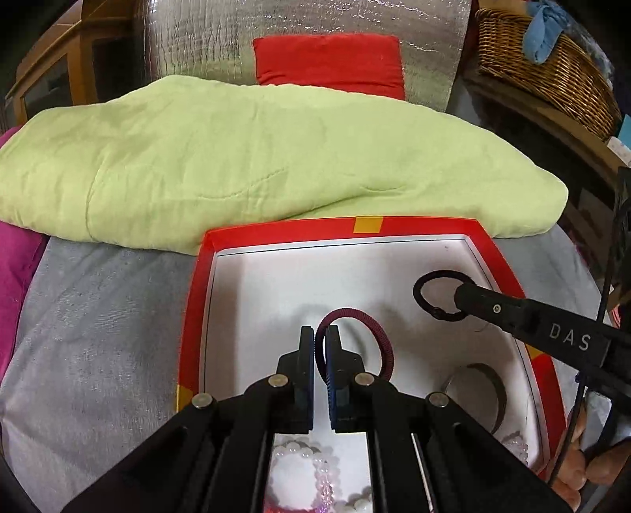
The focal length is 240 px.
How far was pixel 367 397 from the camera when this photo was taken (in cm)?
6.9

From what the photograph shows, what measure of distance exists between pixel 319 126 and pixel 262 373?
8.13 inches

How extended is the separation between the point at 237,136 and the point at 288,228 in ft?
0.306

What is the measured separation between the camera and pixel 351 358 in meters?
0.091

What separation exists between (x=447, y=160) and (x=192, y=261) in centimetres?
28.9

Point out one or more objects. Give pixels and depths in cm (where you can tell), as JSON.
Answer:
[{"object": "wicker basket", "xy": [544, 67]}, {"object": "rolled lime-green blanket", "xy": [256, 158], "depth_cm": 17.4}, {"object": "silver bangle", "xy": [477, 395]}, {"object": "red-rimmed white tray", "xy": [394, 231], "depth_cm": 21.2}, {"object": "red cushion", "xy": [327, 63], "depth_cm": 45.6}, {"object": "maroon hair tie", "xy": [378, 336]}]

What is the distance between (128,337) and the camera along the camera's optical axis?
14.7cm

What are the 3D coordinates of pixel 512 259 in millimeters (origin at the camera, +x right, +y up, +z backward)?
(253, 15, -233)

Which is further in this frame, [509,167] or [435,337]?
[509,167]

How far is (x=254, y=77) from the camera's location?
20.07 inches

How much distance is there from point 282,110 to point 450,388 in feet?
0.938

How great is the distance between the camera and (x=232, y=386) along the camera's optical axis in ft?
0.443

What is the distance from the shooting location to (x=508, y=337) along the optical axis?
16.0cm

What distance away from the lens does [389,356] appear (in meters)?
0.123

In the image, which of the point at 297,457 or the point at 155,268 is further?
the point at 155,268

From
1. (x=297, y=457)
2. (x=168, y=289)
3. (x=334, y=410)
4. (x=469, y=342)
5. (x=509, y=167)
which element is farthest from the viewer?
(x=509, y=167)

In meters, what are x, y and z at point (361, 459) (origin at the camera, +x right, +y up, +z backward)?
(0.027, -0.110, -0.109)

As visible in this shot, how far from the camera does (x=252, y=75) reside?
0.510 meters
